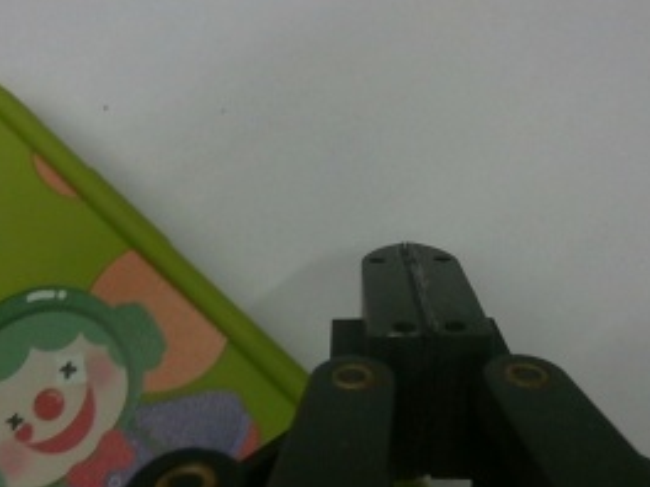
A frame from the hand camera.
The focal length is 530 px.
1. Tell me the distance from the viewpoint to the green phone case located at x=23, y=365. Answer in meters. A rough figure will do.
Roughly 0.11 metres.
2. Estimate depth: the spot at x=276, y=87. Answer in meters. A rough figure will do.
Roughly 0.14 metres.
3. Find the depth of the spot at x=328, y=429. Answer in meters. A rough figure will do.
Roughly 0.06 metres.
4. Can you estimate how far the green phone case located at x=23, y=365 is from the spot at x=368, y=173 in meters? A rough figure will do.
Roughly 0.08 metres.
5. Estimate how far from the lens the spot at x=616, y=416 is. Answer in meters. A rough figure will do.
Roughly 0.10 metres.
